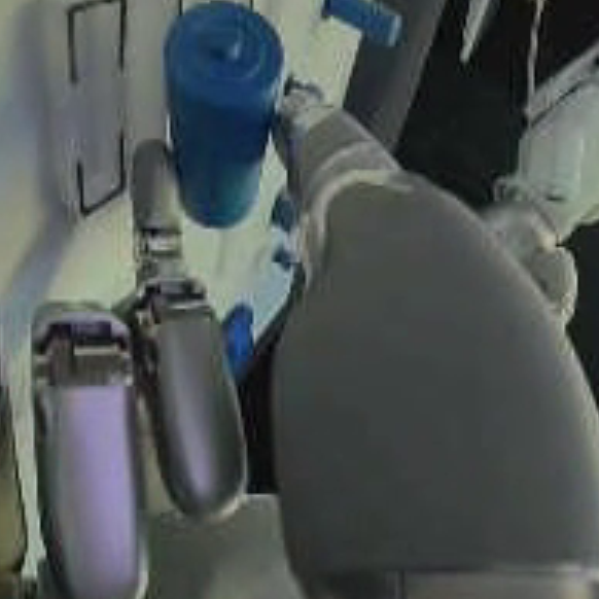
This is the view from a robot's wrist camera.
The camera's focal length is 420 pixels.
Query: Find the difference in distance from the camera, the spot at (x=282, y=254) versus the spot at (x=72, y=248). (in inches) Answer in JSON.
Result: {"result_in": 7.9}
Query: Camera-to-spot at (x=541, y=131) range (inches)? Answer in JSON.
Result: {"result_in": 12.8}
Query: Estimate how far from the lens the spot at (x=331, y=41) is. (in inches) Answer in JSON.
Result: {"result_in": 10.0}
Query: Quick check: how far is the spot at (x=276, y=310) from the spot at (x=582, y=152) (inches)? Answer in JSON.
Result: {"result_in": 13.2}
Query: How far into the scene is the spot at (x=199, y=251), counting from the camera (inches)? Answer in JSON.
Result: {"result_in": 9.0}
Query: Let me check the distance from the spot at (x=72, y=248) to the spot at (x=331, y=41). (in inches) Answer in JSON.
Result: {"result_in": 7.9}
